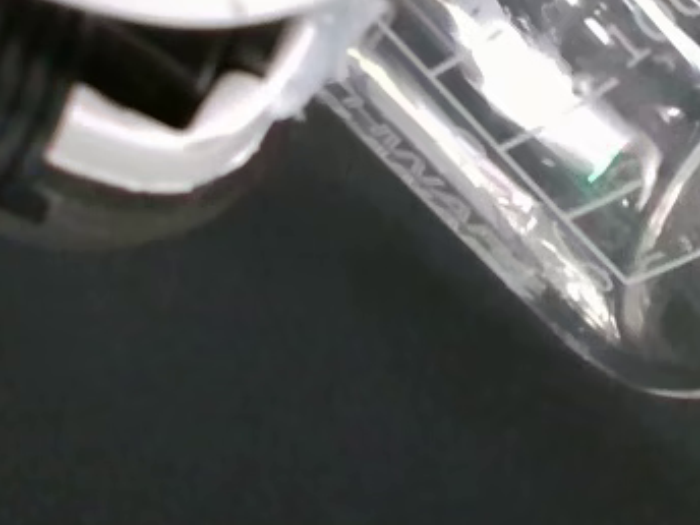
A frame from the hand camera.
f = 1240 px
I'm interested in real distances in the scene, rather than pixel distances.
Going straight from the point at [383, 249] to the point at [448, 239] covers 1.7 cm.
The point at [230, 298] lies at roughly 25.4 cm from the camera.
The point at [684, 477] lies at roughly 30.1 cm from the camera.
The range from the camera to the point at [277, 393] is 25.6 cm.
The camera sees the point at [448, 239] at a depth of 28.1 cm.
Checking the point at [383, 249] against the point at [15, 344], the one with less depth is the point at [15, 344].
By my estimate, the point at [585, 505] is 28.6 cm from the camera.
